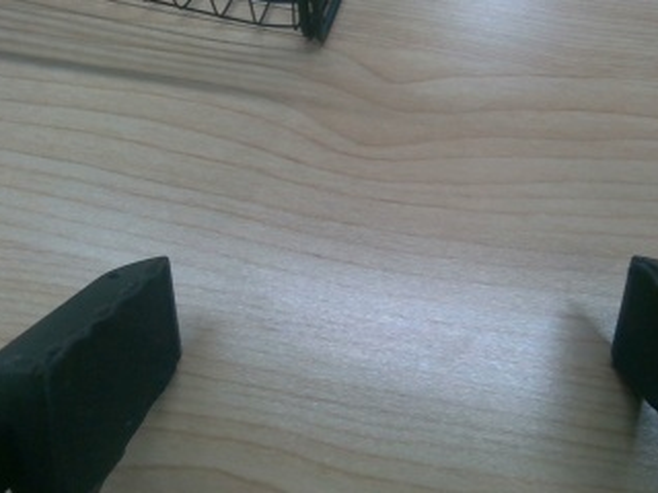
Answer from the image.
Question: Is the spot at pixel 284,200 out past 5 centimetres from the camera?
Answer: Yes.

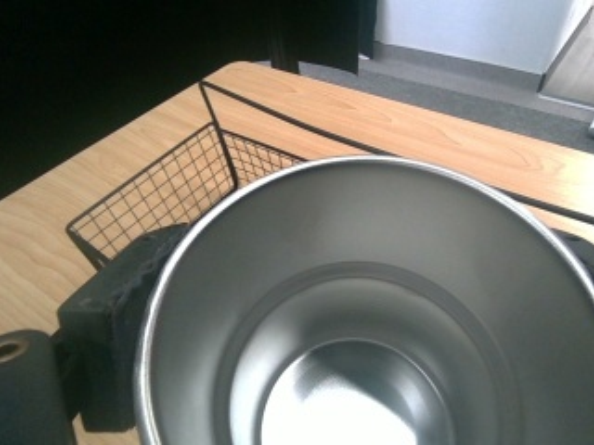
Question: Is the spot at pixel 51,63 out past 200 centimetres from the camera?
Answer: No.

